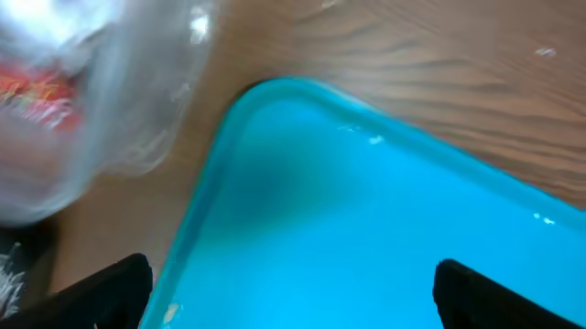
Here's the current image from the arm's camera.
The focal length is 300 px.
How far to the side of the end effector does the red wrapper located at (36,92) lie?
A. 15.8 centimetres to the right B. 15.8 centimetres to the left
B. 15.8 centimetres to the left
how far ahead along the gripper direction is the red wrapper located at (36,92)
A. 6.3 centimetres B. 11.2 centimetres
B. 11.2 centimetres
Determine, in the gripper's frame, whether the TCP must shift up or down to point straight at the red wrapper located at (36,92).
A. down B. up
B. up
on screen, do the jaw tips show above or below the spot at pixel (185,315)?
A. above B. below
A. above
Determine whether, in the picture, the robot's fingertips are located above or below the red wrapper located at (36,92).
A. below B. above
A. below
